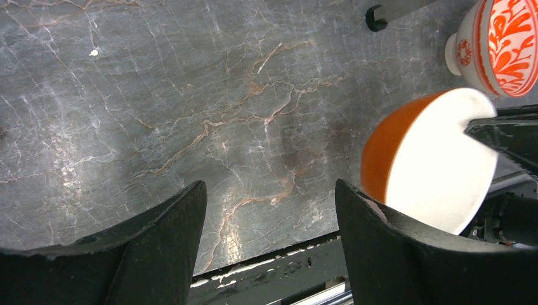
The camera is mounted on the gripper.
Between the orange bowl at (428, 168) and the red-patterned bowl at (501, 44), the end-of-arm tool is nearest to the orange bowl.
